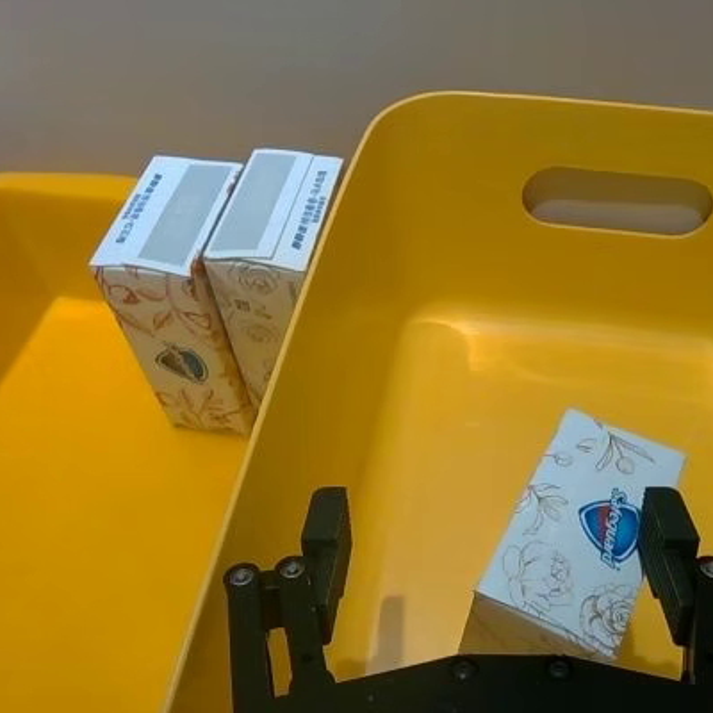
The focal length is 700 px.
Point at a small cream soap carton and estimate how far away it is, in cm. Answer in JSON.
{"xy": [148, 264], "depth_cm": 22.7}
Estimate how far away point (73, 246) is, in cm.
32.1
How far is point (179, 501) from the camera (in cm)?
28.6
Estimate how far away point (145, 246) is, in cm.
23.3
